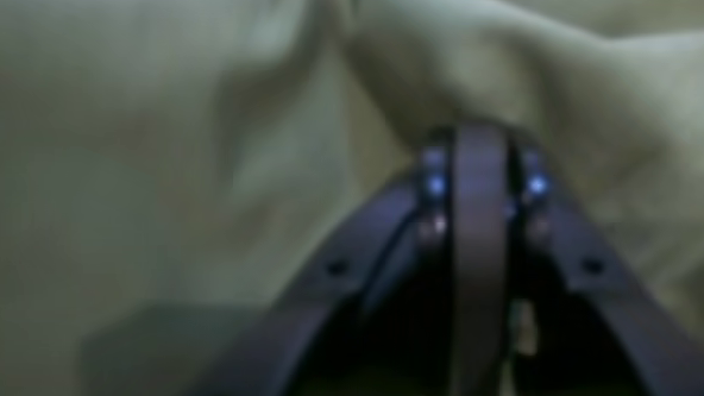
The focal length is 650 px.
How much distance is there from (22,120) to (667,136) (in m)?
0.13

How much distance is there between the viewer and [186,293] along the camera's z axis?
0.14 m

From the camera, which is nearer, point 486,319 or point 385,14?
point 486,319

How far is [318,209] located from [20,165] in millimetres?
60

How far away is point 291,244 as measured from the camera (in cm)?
13.8

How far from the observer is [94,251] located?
0.14 meters

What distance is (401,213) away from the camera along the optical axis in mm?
97

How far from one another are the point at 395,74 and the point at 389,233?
0.05 metres

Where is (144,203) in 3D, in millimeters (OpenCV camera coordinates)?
(-41, 1, 144)

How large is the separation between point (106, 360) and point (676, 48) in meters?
0.14

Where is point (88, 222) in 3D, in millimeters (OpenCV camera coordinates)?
(-53, 5, 145)

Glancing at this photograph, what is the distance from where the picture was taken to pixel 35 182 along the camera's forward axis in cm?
14.5

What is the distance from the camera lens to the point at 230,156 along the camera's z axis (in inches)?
5.53

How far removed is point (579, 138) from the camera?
0.13 metres

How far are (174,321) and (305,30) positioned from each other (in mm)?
66

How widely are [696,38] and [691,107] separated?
1.7 cm

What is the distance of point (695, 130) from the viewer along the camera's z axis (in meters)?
0.12

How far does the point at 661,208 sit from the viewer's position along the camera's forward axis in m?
0.13

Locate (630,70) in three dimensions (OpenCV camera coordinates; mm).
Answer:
(58, -26, 126)
